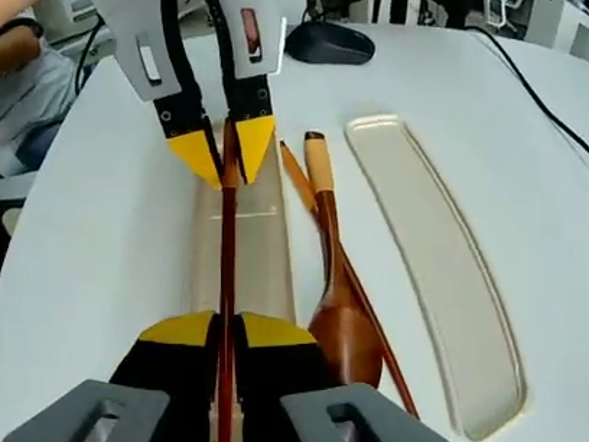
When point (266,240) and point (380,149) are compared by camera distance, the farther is point (380,149).
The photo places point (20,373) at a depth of 12 centimetres.
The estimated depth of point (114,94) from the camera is 27 centimetres.
